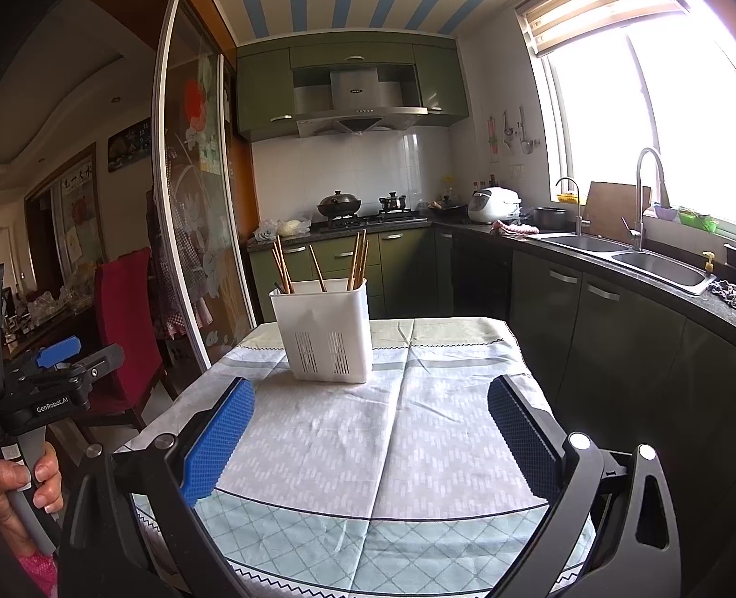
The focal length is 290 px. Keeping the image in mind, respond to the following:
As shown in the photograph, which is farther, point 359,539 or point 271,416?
point 271,416

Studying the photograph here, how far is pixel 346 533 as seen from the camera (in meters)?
0.208

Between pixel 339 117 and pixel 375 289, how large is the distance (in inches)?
49.28

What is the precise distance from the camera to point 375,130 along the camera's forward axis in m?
2.149

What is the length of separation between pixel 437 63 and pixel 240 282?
2.209m

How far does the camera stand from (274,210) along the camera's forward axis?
7.305ft

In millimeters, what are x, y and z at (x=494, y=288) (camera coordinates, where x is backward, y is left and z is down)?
(-1296, -610, -52)

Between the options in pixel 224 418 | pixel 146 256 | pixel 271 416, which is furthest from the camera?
pixel 146 256

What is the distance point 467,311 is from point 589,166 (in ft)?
3.797

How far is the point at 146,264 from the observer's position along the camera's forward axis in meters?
1.033

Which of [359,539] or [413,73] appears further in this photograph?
[413,73]

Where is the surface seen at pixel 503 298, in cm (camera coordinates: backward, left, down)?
(-121.8, -62.3, -0.2)

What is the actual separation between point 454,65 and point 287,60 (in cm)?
130.4

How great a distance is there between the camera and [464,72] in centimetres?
168.0

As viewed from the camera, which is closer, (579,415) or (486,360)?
(486,360)

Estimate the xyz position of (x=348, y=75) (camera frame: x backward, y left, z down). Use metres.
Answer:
(-1.687, 0.147, -1.686)

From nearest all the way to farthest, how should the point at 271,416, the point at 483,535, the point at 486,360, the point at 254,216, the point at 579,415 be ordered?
the point at 483,535, the point at 271,416, the point at 486,360, the point at 579,415, the point at 254,216

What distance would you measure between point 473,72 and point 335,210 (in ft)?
5.280

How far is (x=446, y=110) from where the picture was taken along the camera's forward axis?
71.20 inches

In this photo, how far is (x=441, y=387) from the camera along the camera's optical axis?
412 millimetres

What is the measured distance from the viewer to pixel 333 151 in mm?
2155

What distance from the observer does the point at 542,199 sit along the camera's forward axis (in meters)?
1.459

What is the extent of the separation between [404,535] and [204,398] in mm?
400
